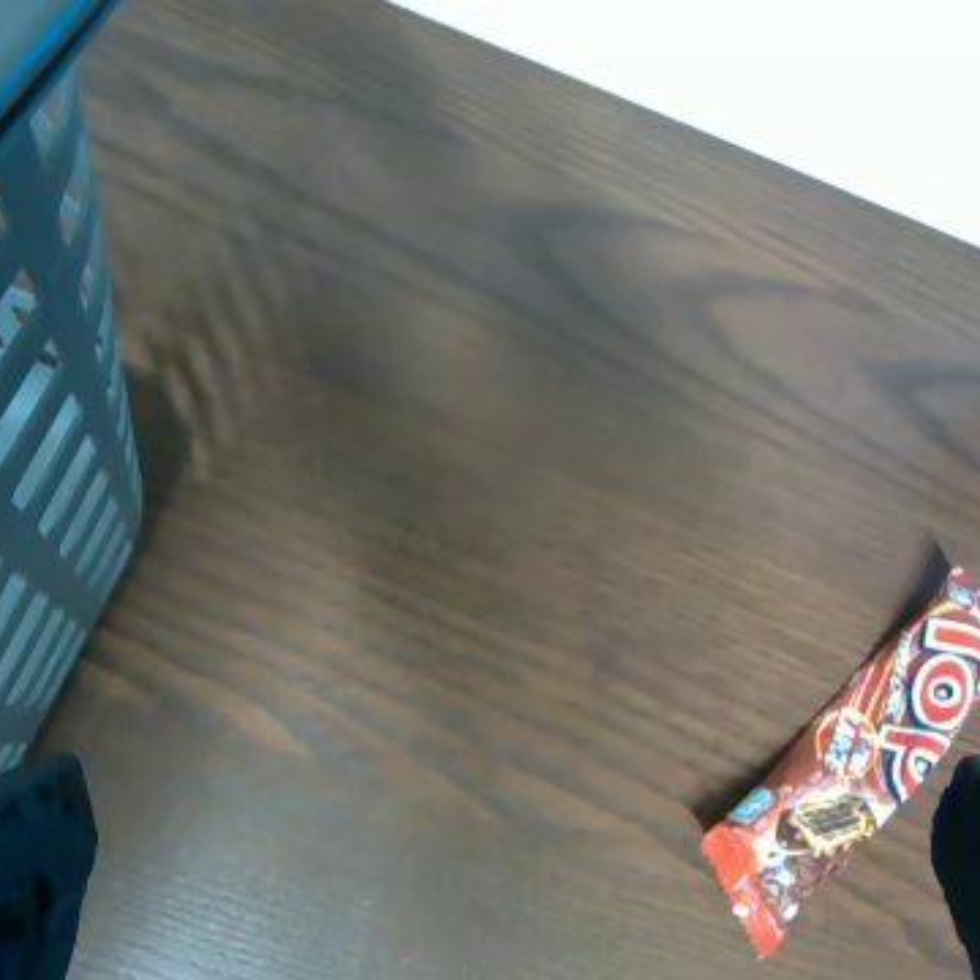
1. From the fingertips, how far forward (along the gripper axis) is the orange-edged packet near <861, 760>? Report lengths in centimetres. No need to be exact.
19 cm.
2. is the gripper right of the orange-edged packet near <861, 760>
No.
